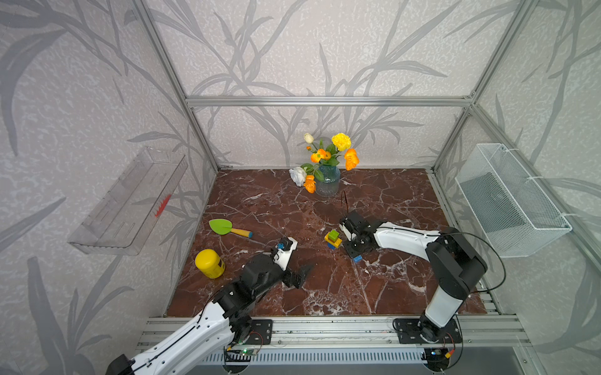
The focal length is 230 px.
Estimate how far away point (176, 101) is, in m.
0.929
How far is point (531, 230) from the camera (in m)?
0.594
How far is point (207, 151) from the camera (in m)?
1.140
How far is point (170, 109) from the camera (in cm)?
89.6
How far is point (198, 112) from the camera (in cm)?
101.7
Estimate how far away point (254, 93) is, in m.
0.954
